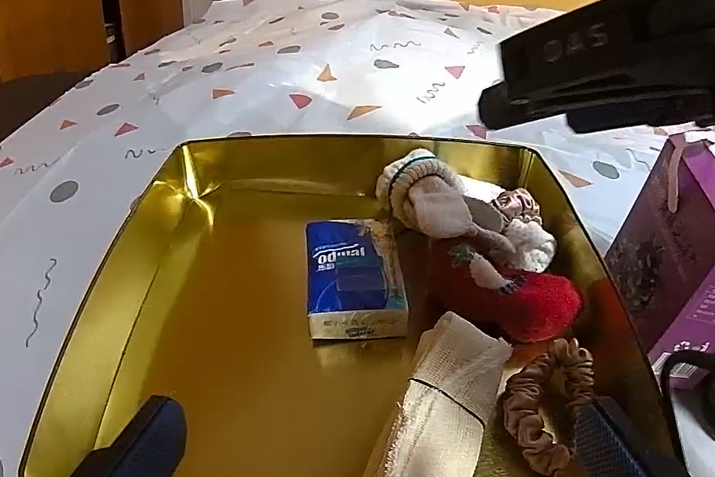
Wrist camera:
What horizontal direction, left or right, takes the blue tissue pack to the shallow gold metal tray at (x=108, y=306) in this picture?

left

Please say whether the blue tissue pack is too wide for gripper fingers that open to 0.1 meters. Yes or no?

no

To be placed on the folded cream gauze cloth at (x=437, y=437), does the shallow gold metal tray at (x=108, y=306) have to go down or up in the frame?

down

